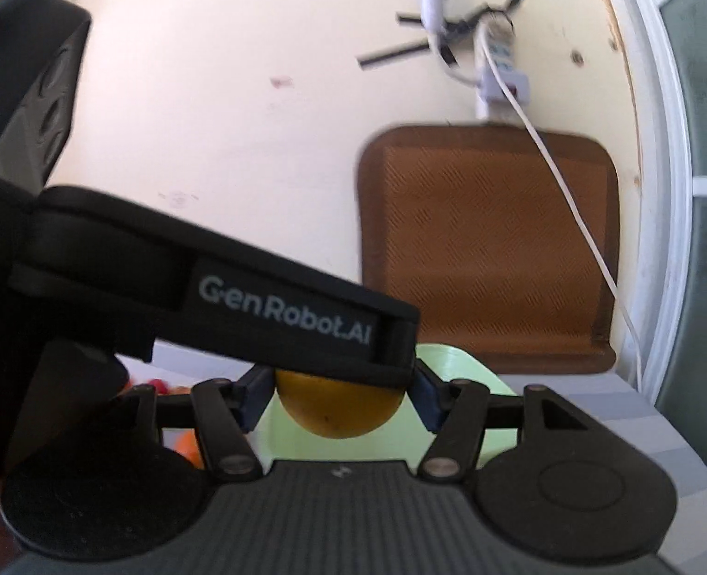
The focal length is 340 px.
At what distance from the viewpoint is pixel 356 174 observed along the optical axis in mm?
436

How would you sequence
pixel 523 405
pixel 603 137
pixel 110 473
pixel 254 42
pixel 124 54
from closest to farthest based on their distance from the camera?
pixel 110 473 → pixel 523 405 → pixel 603 137 → pixel 254 42 → pixel 124 54

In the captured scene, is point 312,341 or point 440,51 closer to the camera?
point 312,341

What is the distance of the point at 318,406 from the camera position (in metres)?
0.115

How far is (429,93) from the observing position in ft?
1.359

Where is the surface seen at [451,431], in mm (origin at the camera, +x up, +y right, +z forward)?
(-32, 22, 70)

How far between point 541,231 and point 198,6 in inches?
27.98

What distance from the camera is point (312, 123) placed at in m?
0.458

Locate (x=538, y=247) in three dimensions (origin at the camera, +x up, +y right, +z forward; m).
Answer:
(0.052, 0.245, 0.408)

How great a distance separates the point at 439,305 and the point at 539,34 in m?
0.442

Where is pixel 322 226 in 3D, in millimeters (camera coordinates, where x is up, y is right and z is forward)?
(86, -44, 487)

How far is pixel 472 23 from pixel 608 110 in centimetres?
23.6

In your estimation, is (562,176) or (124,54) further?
(124,54)

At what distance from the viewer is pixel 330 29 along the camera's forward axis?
1.378ft

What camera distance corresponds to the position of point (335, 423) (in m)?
0.116

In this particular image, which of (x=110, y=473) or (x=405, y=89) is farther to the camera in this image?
(x=405, y=89)

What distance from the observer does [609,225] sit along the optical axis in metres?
0.382

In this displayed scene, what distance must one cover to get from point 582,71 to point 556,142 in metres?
0.148

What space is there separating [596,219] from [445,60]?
0.998 feet

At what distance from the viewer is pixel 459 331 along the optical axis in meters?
0.454

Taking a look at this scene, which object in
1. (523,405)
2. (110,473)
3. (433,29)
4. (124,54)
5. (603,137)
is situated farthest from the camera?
(124,54)

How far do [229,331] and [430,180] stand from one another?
15.46 inches

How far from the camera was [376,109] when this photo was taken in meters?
0.434
